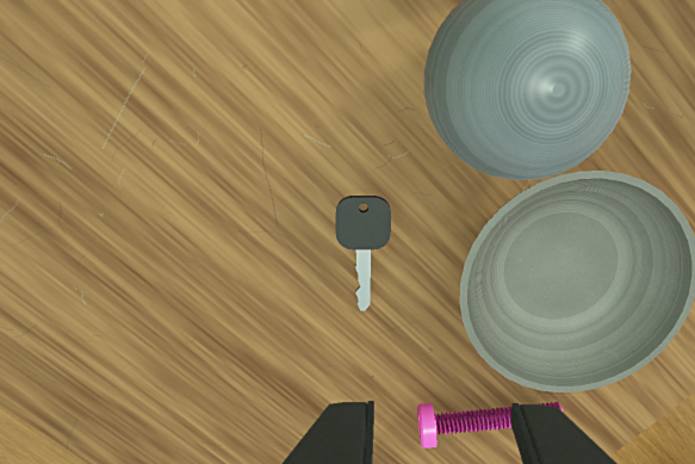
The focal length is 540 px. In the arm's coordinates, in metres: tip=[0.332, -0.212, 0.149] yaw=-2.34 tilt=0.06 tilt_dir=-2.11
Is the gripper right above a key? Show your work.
Key: at (362, 235)
Spot straight below the gripper: (391, 189)
Offset right in the image ≈ -0.012 m
Offset up in the image ≈ -0.020 m
Image right, in the arm's axes = (cos(yaw), sin(yaw)) = (cos(-2.34), sin(-2.34)) = (-0.696, -0.718)
Image up, in the arm's axes = (-sin(yaw), cos(yaw)) = (0.718, -0.696)
Move = offset right · image right + offset up · image up = -0.012 · (-0.696, -0.718) + (-0.020) · (0.718, -0.696) = (-0.006, 0.023) m
Goal = tip + move = (0.332, -0.212) + (-0.006, 0.023) = (0.326, -0.189) m
Distance to move = √((-0.006)² + 0.023²) = 0.024 m
Lined up (within 0.02 m)? 0.024 ≥ 0.02, so no
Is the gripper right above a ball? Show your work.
Ball: at (527, 76)
Spot straight below the gripper: (391, 189)
Offset right in the image ≈ 0.033 m
Offset up in the image ≈ 0.051 m
Image right, in the arm's axes = (cos(yaw), sin(yaw)) = (cos(-2.34), sin(-2.34)) = (-0.696, -0.718)
Image up, in the arm's axes = (-sin(yaw), cos(yaw)) = (0.718, -0.696)
Move = offset right · image right + offset up · image up = 0.033 · (-0.696, -0.718) + 0.051 · (0.718, -0.696) = (0.014, -0.059) m
Goal = tip + move = (0.332, -0.212) + (0.014, -0.059) = (0.346, -0.271) m
Distance to move = √(0.014² + (-0.059)²) = 0.061 m
Lined up (within 0.02 m)? 0.061 ≥ 0.02, so no
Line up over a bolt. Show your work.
Bolt: at (461, 421)
Spot straight below the gripper: (391, 189)
Offset right in the image ≈ 0.034 m
Offset up in the image ≈ -0.107 m
Image right, in the arm's axes = (cos(yaw), sin(yaw)) = (cos(-2.34), sin(-2.34)) = (-0.696, -0.718)
Image up, in the arm's axes = (-sin(yaw), cos(yaw)) = (0.718, -0.696)
Move = offset right · image right + offset up · image up = 0.034 · (-0.696, -0.718) + (-0.107) · (0.718, -0.696) = (-0.100, 0.050) m
Goal = tip + move = (0.332, -0.212) + (-0.100, 0.050) = (0.232, -0.162) m
Distance to move = √((-0.100)² + 0.050²) = 0.112 m
Lined up before moving (within 0.02 m)? 0.112 ≥ 0.02, so no
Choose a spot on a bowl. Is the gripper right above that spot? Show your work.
Bowl: at (579, 282)
Spot straight below the gripper: (391, 189)
Offset right in the image ≈ 0.084 m
Offset up in the image ≈ -0.041 m
Image right, in the arm's axes = (cos(yaw), sin(yaw)) = (cos(-2.34), sin(-2.34)) = (-0.696, -0.718)
Image up, in the arm's axes = (-sin(yaw), cos(yaw)) = (0.718, -0.696)
Move = offset right · image right + offset up · image up = 0.084 · (-0.696, -0.718) + (-0.041) · (0.718, -0.696) = (-0.088, -0.032) m
Goal = tip + move = (0.332, -0.212) + (-0.088, -0.032) = (0.244, -0.244) m
Distance to move = √((-0.088)² + (-0.032)²) = 0.094 m
Lined up (within 0.02 m)? 0.094 ≥ 0.02, so no
